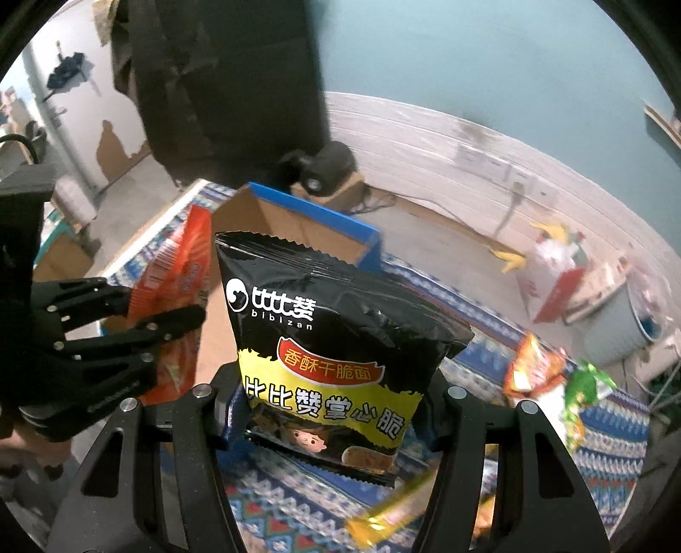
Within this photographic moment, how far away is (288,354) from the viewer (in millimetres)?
74

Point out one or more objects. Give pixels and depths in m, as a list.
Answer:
- black packet [336, 340]: 0.071 m

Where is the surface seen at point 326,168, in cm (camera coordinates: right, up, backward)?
(-1.1, 36.8, -85.3)

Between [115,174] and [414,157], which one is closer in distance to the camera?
[414,157]

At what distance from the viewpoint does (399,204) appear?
3.209ft

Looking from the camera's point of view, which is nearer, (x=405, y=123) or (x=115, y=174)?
(x=405, y=123)

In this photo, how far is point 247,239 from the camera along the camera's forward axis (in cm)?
8.0

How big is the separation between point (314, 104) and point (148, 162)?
6.020 ft

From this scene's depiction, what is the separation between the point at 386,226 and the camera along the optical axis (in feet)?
3.058

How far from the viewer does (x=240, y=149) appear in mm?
686

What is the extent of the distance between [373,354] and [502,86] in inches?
29.91

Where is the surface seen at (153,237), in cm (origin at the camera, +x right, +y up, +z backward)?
(-40.0, 8.6, -49.4)

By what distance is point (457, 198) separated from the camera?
0.798 m

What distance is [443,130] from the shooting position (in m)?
0.655

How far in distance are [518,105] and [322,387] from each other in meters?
0.777

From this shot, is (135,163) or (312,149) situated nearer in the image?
(312,149)

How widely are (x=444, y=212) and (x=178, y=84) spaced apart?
937 millimetres

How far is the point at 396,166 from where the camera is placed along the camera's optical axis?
0.873 metres
